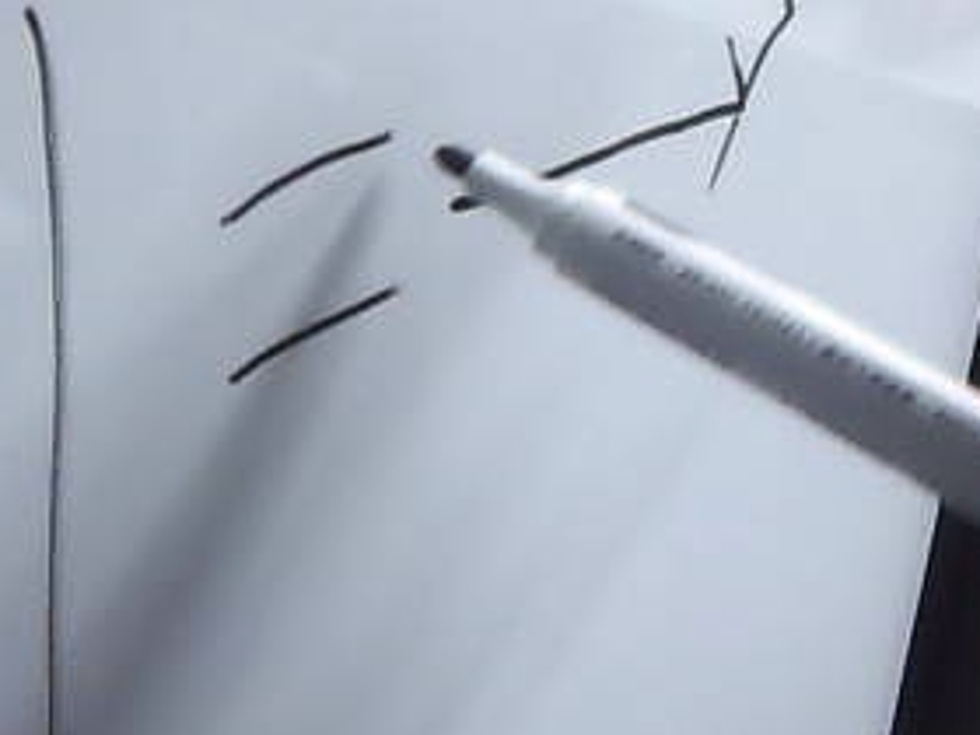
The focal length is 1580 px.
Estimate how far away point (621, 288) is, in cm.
22.7
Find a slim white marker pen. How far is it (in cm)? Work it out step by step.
Location: (964, 442)
Endpoints: (779, 398), (826, 309)
Apparent size = √((826 − 779)² + (398 − 309)²) = 101 px
True size ≈ 1.4 cm
Depth = focal length × true size ÷ apparent size = 1580 × 1.4 ÷ 101 = 21.9 cm
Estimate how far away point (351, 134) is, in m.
0.244
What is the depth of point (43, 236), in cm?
21.3
